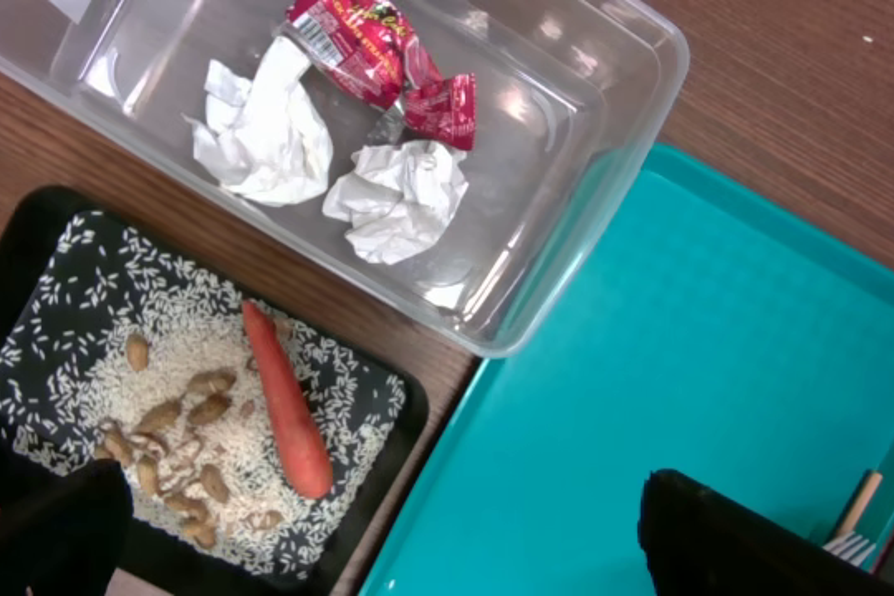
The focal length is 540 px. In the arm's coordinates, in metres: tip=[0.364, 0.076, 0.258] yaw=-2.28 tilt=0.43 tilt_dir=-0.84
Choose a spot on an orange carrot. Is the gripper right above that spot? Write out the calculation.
Orange carrot: at (303, 449)
Where the gripper would land: (363, 339)
Error right in the picture ≈ -0.035 m
Error up in the picture ≈ -0.065 m
Picture right, in the arm's axes = (cos(yaw), sin(yaw)) = (cos(-2.28), sin(-2.28)) = (-0.651, -0.759)
Picture up, in the arm's axes = (-sin(yaw), cos(yaw)) = (0.759, -0.651)
Move = error right × picture right + error up × picture up = -0.035 × (-0.651, -0.759) + (-0.065) × (0.759, -0.651) = (-0.027, 0.069) m
Goal = tip + move = (0.364, 0.076) + (-0.027, 0.069) = (0.337, 0.145) m
Distance to move = √((-0.027)² + 0.069²) = 0.074 m
Lined up (within 0.02 m)? 0.074 ≥ 0.02, so no
